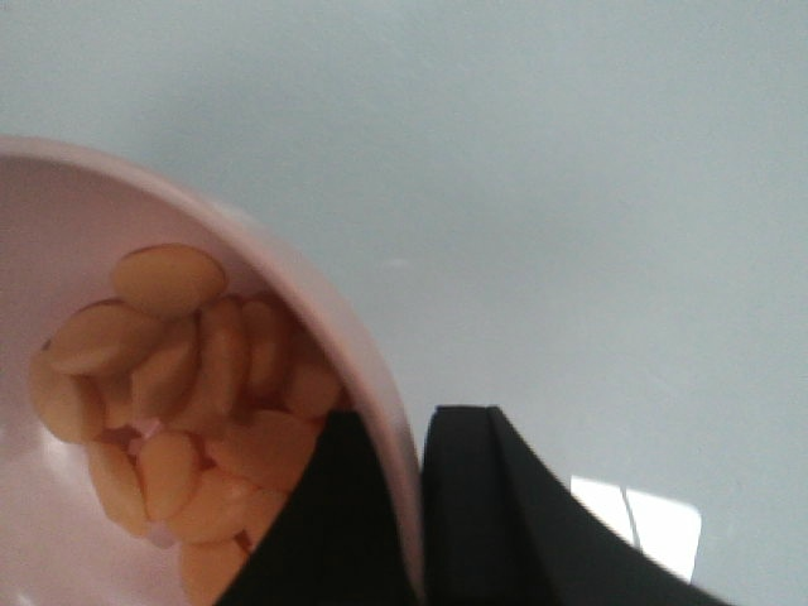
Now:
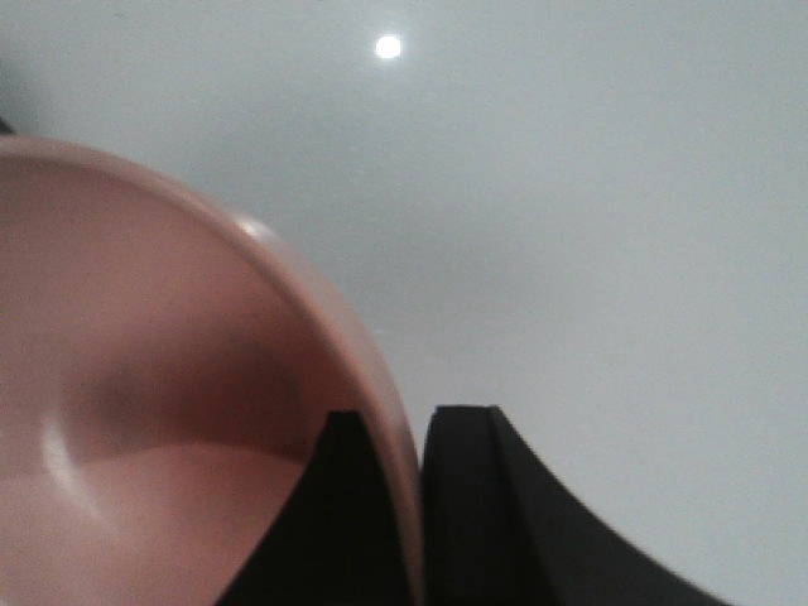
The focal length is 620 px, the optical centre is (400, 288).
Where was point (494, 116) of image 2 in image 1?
[539, 87]
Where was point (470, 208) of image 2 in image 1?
[520, 206]
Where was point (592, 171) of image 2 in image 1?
[669, 141]
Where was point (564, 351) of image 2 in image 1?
[652, 368]
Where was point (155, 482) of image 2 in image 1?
out of view
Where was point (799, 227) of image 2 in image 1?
out of view
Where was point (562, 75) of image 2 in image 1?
[621, 22]
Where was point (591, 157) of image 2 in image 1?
[666, 123]
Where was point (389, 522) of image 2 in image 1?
on the gripper
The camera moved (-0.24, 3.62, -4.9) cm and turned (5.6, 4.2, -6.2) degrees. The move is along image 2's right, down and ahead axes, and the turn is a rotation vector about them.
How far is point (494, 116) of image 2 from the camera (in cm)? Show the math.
Match in image 1: (539, 87)
Lens distortion: small
Corrected for the turn = (539, 87) rotated by (-5.6, -4.2, 6.2) degrees = (506, 167)
Parallax in y = 167 - 116 = 51 px
Pixels from centre = 167 - 288 = -121 px
Depth = (focal length * move down - pixels from centre * move ahead) / parallax = (620 * 3.62 - (-121) * (-4.9)) / 51 = (2244.4 - 592.9) / 51 = 1651.5 / 51 = 32.4 cm
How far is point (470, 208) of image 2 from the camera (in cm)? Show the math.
Match in image 1: (520, 206)
Lens distortion: small
Corrected for the turn = (520, 206) rotated by (-5.6, -4.2, 6.2) degrees = (478, 278)
Parallax in y = 278 - 208 = 70 px
Pixels from centre = 278 - 288 = -10 px
Depth = (focal length * move down - pixels from centre * move ahead) / parallax = (620 * 3.62 - (-10) * (-4.9)) / 70 = (2244.4 - 49) / 70 = 2195.4 / 70 = 31.4 cm
